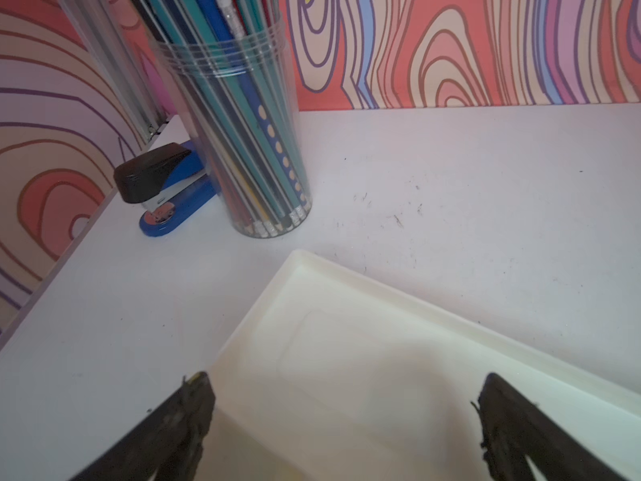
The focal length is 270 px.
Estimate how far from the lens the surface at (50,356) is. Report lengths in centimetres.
21.0 cm.
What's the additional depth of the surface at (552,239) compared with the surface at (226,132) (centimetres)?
4.4 cm.
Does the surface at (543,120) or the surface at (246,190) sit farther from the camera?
The surface at (543,120).
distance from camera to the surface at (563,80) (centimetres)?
36.7 cm.
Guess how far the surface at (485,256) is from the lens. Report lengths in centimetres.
22.1 cm.
